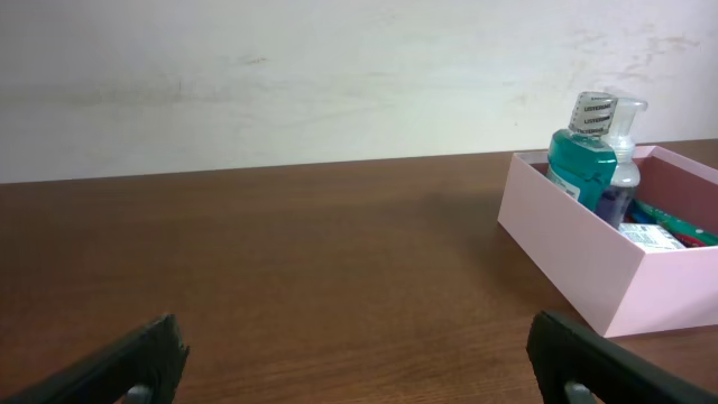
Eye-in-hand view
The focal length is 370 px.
Relative to my fingers, the teal bottle is on my right.
In the gripper's forward direction, the gap from the tips to the teal bottle measures 24.4 cm.
